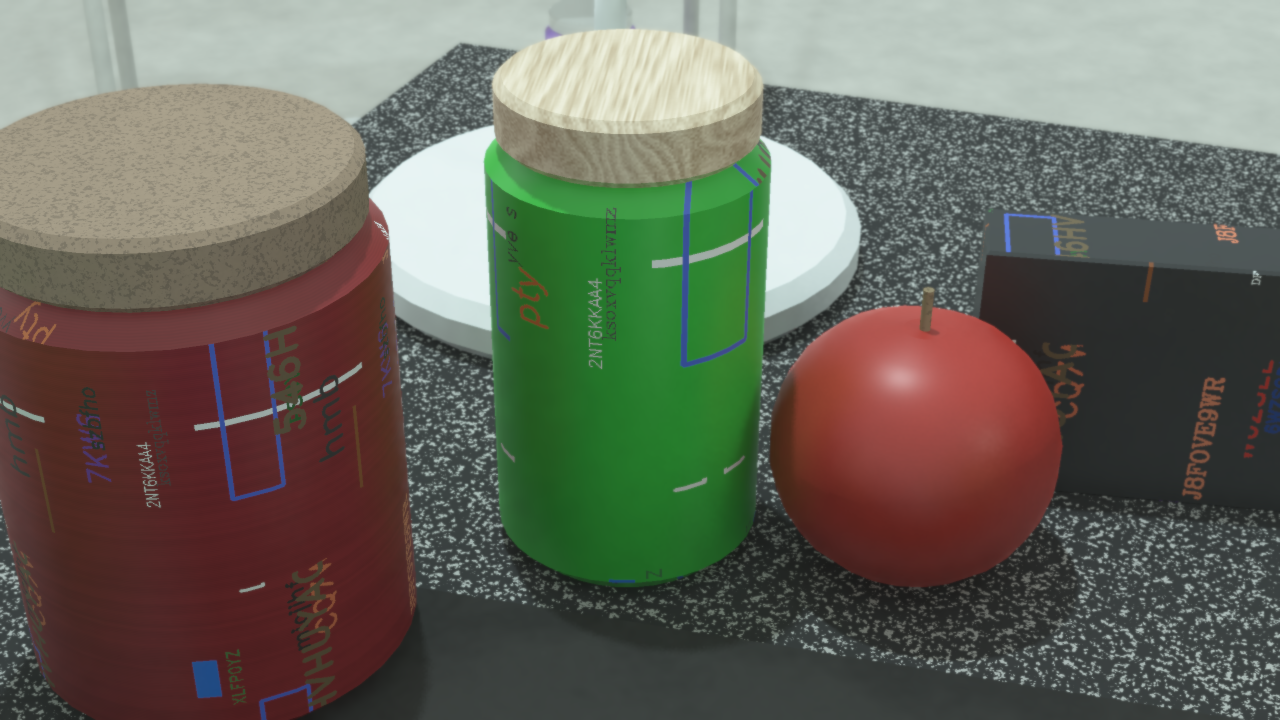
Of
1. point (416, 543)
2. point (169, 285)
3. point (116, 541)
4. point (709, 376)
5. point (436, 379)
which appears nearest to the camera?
point (169, 285)

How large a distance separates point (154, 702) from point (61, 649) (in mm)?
23

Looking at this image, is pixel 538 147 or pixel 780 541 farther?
pixel 780 541

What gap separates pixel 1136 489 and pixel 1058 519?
0.077 ft

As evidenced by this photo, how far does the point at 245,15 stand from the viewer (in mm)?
2576

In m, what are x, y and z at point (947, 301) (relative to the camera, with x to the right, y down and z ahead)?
(0.096, -0.018, 0.540)

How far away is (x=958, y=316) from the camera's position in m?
0.40

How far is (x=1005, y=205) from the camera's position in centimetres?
60.0

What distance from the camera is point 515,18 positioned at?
2570 mm

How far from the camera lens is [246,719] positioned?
0.36m

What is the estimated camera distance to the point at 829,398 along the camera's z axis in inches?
15.32

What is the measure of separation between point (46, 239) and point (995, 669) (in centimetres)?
22.3

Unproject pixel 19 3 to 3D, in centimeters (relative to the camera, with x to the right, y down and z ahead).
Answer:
(-94.2, -54.1, 261.9)

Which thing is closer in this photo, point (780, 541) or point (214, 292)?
point (214, 292)

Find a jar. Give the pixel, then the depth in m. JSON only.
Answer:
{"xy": [627, 301], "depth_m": 0.369}

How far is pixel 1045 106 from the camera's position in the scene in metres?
2.28

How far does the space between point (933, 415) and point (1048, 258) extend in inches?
2.48

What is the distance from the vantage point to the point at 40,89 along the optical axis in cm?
231.8
